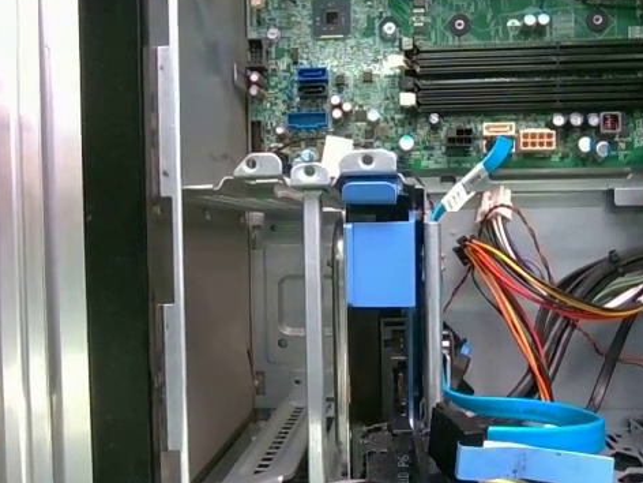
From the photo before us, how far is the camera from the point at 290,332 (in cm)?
32.6

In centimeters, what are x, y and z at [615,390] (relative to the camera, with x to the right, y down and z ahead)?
(17.1, 8.7, 29.8)

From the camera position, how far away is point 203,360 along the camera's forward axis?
24.1 centimetres

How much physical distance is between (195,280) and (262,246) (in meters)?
0.091

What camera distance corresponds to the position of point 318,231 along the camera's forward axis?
0.560 feet

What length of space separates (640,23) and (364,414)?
0.855 feet

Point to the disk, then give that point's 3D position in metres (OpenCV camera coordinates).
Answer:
(379,265), at (0.018, 0.007, 0.165)

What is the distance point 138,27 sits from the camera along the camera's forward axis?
0.158m

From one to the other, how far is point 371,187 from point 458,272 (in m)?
0.164

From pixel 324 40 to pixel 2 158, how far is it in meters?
0.222

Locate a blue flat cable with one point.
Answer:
(527,433)

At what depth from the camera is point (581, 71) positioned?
28.2 centimetres

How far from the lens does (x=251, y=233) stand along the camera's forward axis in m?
0.326

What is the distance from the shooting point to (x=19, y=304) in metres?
0.361

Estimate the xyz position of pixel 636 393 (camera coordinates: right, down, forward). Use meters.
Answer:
(0.183, 0.088, 0.296)

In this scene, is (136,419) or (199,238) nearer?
(136,419)

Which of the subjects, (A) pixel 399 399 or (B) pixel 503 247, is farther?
(B) pixel 503 247

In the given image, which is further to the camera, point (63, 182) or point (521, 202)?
point (63, 182)

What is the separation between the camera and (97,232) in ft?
0.526
